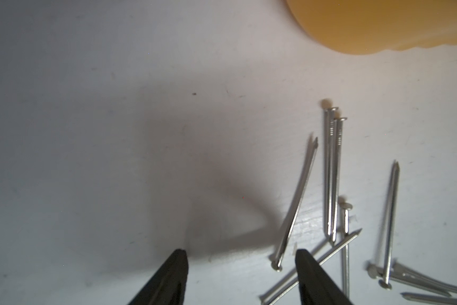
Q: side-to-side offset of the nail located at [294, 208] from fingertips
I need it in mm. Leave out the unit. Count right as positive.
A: +30
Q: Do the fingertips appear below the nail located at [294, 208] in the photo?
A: yes
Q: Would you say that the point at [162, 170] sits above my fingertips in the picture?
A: yes
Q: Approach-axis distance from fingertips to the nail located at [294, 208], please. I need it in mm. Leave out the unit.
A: 18
